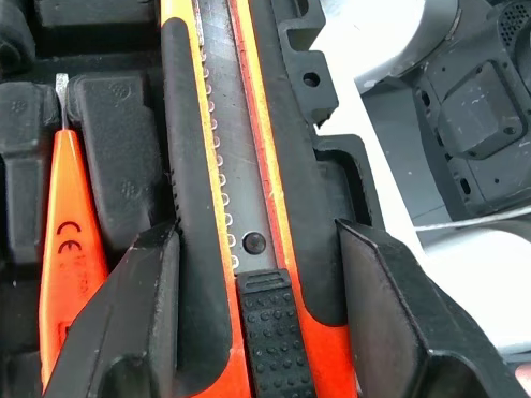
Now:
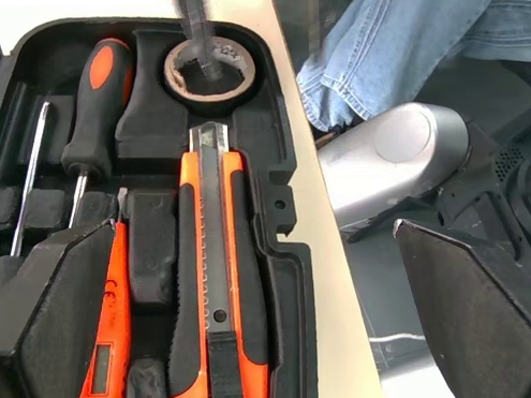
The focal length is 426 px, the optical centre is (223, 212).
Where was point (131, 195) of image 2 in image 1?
[78, 84]
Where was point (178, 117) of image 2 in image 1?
out of view
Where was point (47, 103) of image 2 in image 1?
out of view
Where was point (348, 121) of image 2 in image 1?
hidden
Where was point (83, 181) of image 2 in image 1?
out of view
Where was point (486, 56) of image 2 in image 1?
out of view
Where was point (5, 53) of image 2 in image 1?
out of view
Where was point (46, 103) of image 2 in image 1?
out of view
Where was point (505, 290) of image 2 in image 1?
on the gripper
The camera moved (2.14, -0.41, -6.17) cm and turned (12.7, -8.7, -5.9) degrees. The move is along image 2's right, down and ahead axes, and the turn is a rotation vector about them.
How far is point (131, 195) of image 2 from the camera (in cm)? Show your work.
Same point in image 1: (78, 84)
Lens distortion: small
With the camera's turn undone = (78, 84) rotated by (-12.7, 8.7, 5.9) degrees = (160, 175)
Shift in x = 160 - 131 = 29 px
Pixels from centre = 160 - 223 = -63 px
Depth = (focal length × move right - pixels from centre × move ahead) / shift = (426 × 2.14 - (-63) × (-6.17)) / 29 = (911.64 - 388.71) / 29 = 522.93 / 29 = 18.0 cm
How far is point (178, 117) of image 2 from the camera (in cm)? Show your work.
Same point in image 1: out of view, so can't triangulate
Depth ≈ 21.1 cm
